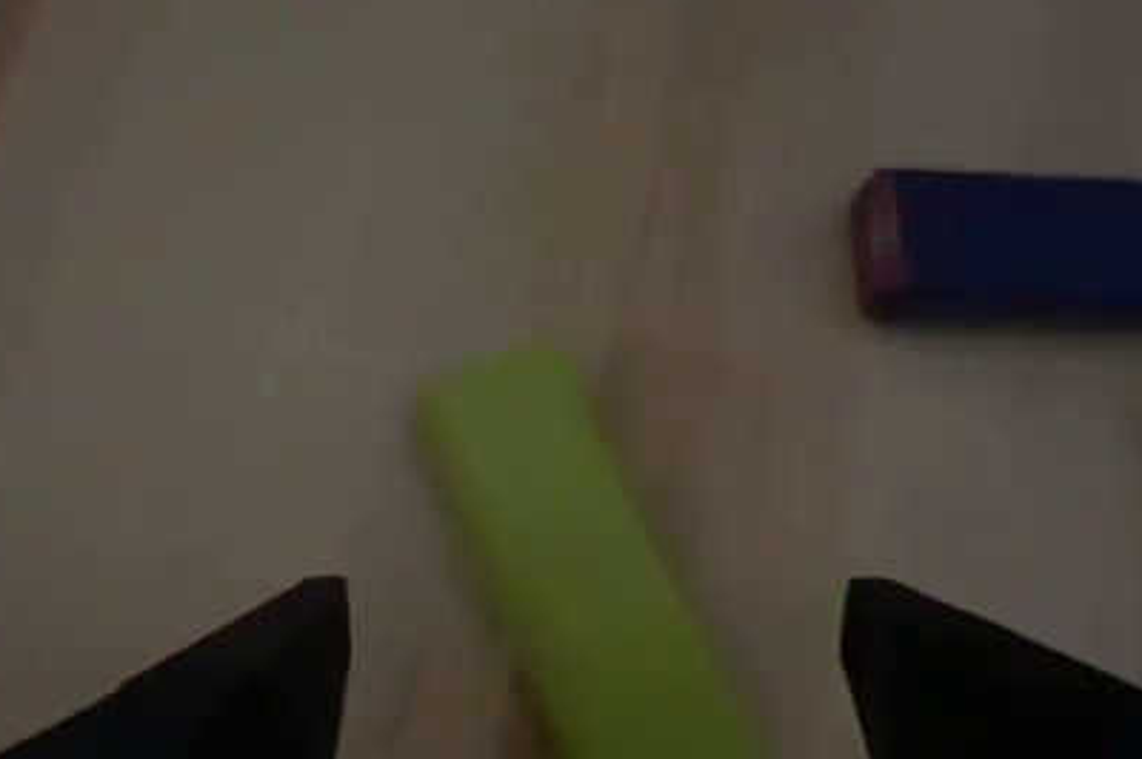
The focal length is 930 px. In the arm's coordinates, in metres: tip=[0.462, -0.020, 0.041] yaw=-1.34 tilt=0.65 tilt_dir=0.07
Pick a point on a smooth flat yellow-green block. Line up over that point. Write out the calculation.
Smooth flat yellow-green block: pixel (598, 603)
Going straight down, the gripper lands at: (568, 641)
Error right in the image ≈ 0.004 m
Error up in the image ≈ 0.005 m
Image right, in the arm's axes = (cos(yaw), sin(yaw)) = (cos(-1.34), sin(-1.34)) = (0.229, -0.973)
Image up, in the arm's axes = (-sin(yaw), cos(yaw)) = (0.973, 0.229)
Move = error right × image right + error up × image up = 0.004 × (0.229, -0.973) + 0.005 × (0.973, 0.229) = (0.006, -0.003) m
Target = tip + move = (0.462, -0.020) + (0.006, -0.003) = (0.468, -0.023) m
Distance to move = √(0.006² + (-0.003)²) = 0.007 m
Lined up to begin with (within 0.02 m)? 0.007 < 0.02, so yes
